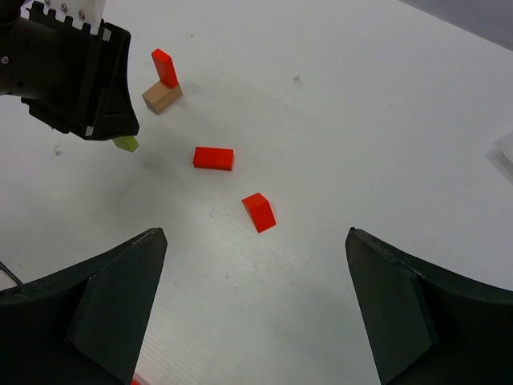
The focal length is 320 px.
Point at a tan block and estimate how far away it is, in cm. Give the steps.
Location: (159, 96)
Endpoints: (155, 85), (170, 103)
Size in pixels = sqrt((170 - 155)**2 + (103 - 85)**2) = 23 px
Physical size ~ 3.2 cm
Distance from the camera = focal length * physical size / size in pixels = 320 * 3.2 / 23 = 44.5 cm
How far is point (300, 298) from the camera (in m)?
0.352
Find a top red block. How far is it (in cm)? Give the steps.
Location: (163, 60)
Endpoints: (159, 49), (171, 87)
Size in pixels = sqrt((171 - 159)**2 + (87 - 49)**2) = 40 px
Physical size ~ 5.1 cm
Distance from the camera = focal length * physical size / size in pixels = 320 * 5.1 / 40 = 40.8 cm
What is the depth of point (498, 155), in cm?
42.2
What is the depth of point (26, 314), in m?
0.060
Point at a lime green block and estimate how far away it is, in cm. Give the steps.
Location: (127, 143)
Endpoints: (115, 144), (138, 144)
Size in pixels = 138 - 115 = 23 px
Physical size ~ 2.6 cm
Distance from the camera = focal length * physical size / size in pixels = 320 * 2.6 / 23 = 36.2 cm
